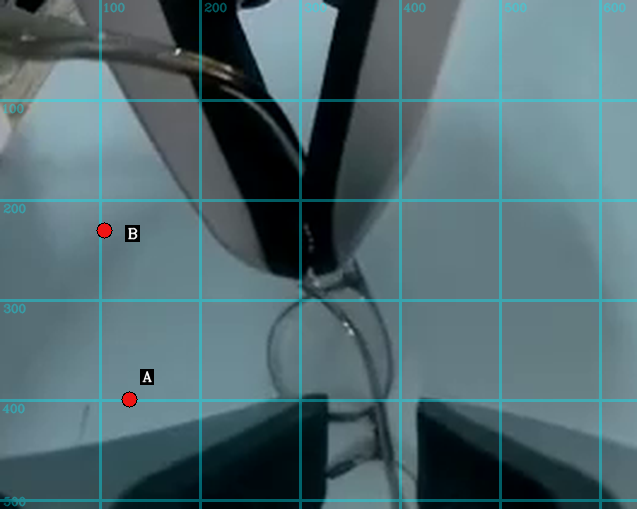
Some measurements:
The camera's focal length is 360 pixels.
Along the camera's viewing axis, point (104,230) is 19.6 centimetres out.
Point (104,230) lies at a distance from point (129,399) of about 9.3 centimetres.
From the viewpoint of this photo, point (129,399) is 15.8 centimetres away.
